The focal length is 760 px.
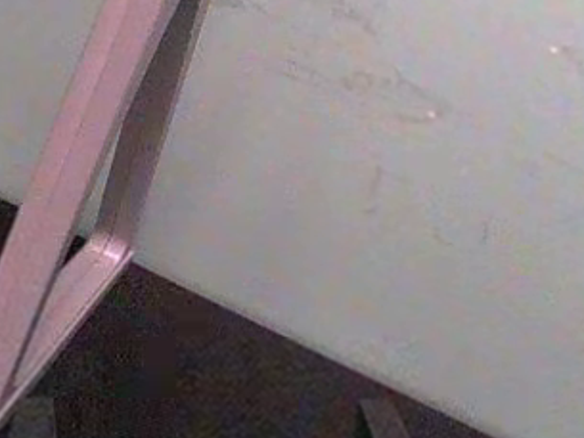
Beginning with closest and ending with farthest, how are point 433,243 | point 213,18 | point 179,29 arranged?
1. point 179,29
2. point 213,18
3. point 433,243

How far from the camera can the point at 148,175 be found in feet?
1.26

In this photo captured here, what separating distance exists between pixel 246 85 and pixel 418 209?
0.368 feet

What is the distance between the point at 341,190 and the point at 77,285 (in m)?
0.15

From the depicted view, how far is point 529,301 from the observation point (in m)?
0.43

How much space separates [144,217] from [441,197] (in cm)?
16.4

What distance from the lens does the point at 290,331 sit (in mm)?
450

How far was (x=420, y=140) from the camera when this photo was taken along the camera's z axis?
0.40m

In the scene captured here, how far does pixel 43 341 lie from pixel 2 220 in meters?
0.12

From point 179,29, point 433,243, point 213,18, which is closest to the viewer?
point 179,29

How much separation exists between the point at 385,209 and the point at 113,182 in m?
0.14

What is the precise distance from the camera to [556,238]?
1.348 feet

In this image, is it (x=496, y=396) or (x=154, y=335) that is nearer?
(x=154, y=335)

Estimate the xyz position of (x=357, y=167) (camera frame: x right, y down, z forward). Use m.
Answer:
(0.033, -0.028, 0.408)

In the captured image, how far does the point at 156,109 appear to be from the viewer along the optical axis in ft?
1.15

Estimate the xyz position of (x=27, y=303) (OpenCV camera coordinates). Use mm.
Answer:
(-98, 32, 271)

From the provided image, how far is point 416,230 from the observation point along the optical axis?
417 mm

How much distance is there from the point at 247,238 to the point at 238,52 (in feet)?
0.35

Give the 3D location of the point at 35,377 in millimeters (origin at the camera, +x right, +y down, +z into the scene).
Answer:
(-109, 68, 313)

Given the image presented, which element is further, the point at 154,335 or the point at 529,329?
the point at 529,329

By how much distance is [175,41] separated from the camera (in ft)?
1.04

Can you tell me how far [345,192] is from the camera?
16.30 inches
